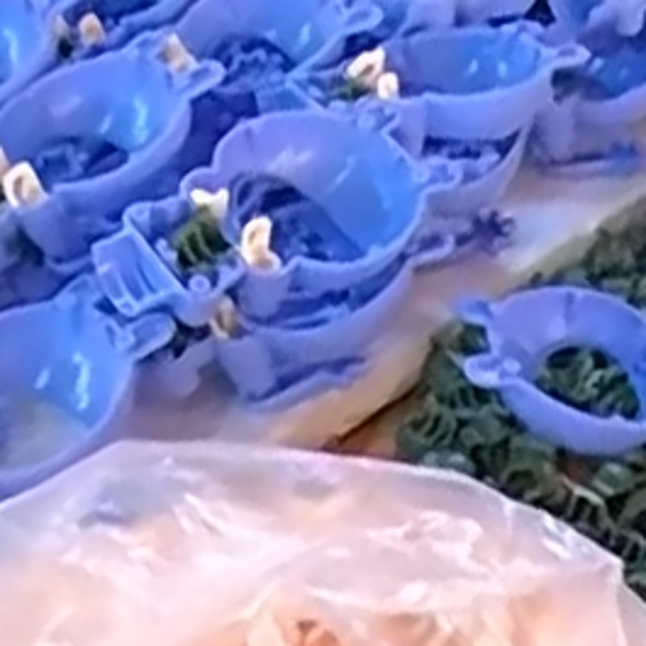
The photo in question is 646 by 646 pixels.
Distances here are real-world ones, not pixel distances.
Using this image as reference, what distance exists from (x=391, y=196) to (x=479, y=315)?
43 mm

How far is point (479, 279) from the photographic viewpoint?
47.1 cm

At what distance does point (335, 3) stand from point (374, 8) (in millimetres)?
15

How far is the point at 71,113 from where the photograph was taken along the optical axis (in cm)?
44.9

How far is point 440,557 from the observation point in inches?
10.52

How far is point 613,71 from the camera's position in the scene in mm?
531

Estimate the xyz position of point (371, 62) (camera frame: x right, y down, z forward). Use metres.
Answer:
(0.015, -0.083, 0.454)

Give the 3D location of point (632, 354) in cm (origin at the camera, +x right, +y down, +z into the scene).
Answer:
(9.5, 1.0, 43.9)

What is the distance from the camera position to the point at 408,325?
0.45 metres

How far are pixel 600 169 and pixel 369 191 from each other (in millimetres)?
141

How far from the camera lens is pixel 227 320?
0.40 meters

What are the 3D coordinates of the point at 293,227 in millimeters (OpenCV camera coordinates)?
(-9, -29, 440)

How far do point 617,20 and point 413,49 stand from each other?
90 millimetres

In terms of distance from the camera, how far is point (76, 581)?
0.869 feet

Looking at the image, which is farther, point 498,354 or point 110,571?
point 498,354

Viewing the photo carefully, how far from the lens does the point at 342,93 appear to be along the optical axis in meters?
0.45

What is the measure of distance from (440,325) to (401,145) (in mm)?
62

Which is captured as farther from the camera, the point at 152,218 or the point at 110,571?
the point at 152,218

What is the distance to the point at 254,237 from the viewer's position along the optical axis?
39.0 centimetres

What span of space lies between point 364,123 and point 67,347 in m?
0.11
